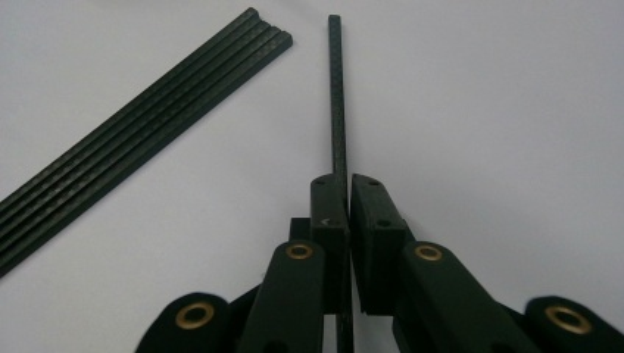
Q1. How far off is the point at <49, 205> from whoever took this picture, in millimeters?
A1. approx. 130 mm

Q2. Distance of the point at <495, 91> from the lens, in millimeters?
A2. approx. 144 mm

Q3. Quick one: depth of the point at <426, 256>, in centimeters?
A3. approx. 6.8 cm

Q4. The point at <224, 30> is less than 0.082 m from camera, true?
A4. no

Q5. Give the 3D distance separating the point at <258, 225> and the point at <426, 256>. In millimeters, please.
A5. approx. 73 mm

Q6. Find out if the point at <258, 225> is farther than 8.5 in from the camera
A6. no

